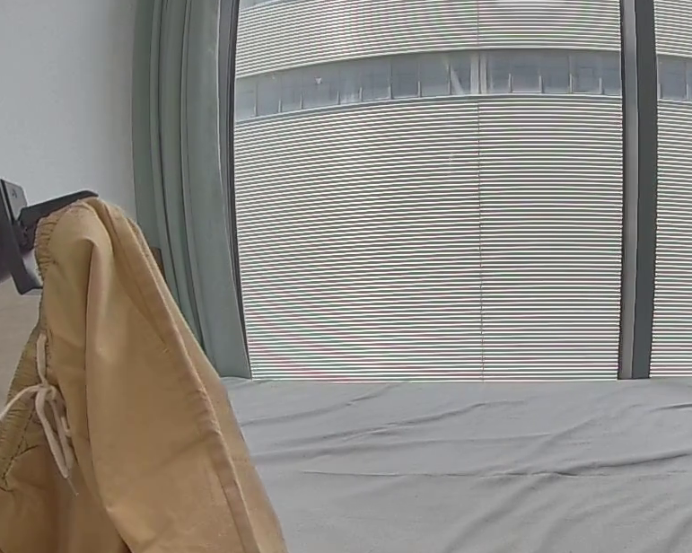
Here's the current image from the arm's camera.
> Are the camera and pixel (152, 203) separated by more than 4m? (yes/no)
no
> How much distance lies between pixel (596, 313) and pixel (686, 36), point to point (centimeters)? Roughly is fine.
101cm
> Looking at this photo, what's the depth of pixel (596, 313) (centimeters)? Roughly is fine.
142cm
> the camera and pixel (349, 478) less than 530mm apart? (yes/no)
no
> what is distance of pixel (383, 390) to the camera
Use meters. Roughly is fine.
1.38m
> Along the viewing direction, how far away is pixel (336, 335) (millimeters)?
1700mm
